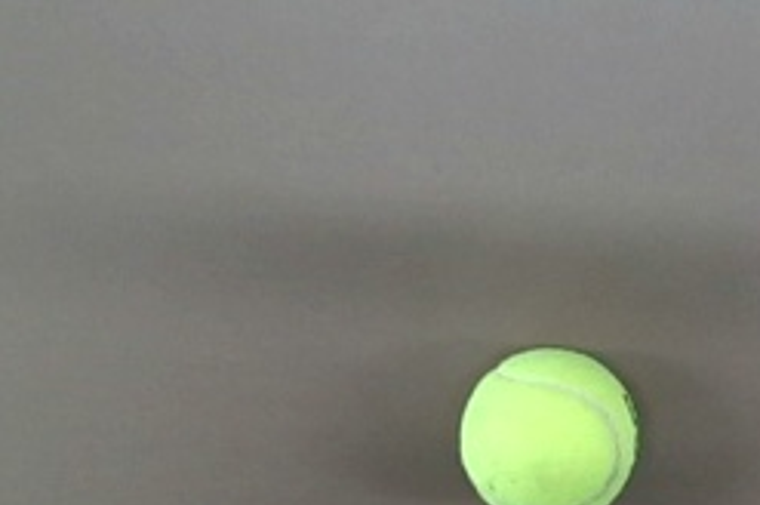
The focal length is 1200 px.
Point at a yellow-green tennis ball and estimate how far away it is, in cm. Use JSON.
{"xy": [552, 423], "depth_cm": 43.4}
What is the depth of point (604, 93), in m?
0.45
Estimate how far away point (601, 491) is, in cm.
43.8
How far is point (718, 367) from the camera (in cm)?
47.4
